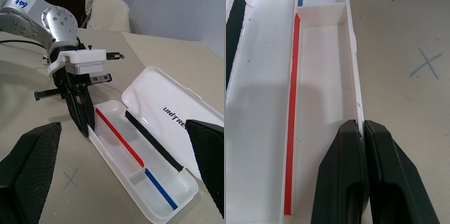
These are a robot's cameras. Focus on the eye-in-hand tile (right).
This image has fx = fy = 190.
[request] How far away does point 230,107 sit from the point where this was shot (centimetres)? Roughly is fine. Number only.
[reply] 11
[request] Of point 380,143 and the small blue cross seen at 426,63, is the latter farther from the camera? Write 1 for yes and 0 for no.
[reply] 1
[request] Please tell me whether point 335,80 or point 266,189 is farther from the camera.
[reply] point 335,80
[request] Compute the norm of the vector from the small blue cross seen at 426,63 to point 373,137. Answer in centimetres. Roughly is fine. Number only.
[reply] 8
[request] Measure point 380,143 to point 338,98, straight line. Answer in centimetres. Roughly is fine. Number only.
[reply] 5
